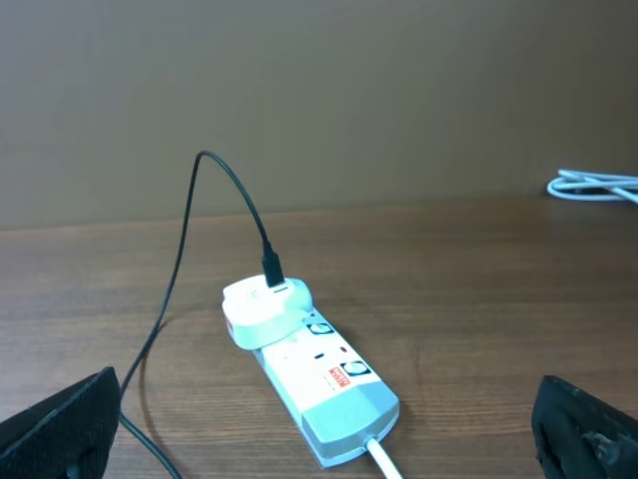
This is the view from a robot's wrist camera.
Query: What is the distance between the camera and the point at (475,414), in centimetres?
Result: 29.7 cm
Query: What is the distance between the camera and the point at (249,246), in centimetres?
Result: 55.0 cm
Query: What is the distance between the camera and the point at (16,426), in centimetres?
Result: 6.8 cm
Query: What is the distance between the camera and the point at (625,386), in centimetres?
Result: 30.6 cm
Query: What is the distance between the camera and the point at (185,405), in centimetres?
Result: 32.8 cm
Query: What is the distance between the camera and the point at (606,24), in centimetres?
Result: 51.3 cm
